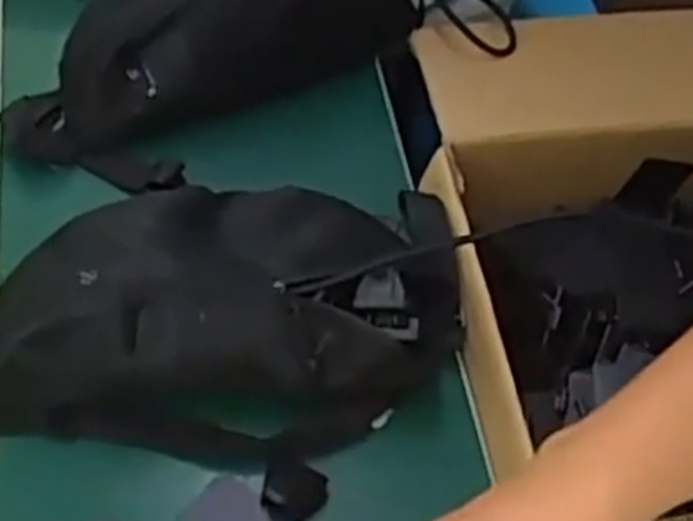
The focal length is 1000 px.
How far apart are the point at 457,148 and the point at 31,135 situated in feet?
1.025

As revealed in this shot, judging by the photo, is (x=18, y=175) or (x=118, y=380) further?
(x=18, y=175)

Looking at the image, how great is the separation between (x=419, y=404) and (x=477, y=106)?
27.9 cm

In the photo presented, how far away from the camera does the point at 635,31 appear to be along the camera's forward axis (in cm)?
82.7

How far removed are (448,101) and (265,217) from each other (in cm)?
22.4

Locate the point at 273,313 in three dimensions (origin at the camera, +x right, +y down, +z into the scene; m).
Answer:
(-0.043, 0.031, 0.591)

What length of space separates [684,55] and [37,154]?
0.526 metres

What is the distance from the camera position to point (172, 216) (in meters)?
0.645

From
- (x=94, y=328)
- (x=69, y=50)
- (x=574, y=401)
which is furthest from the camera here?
(x=69, y=50)

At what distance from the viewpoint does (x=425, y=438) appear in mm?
621

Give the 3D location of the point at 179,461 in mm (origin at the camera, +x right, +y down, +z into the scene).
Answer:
(-102, 124, 613)

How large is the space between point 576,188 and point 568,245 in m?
0.049

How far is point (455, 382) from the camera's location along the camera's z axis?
25.19 inches

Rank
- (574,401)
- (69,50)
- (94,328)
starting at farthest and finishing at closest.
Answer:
1. (69,50)
2. (574,401)
3. (94,328)

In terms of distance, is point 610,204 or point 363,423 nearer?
point 363,423

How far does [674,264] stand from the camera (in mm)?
750

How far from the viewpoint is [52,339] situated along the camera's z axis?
58.1 cm

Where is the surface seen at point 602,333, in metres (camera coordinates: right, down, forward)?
(0.186, 0.053, 0.721)

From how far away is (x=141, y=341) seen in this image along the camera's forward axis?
0.578 metres

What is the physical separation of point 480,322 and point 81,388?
0.249m

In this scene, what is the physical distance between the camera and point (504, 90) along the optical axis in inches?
31.66

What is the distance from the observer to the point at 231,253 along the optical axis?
0.610 meters

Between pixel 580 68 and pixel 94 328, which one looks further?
pixel 580 68
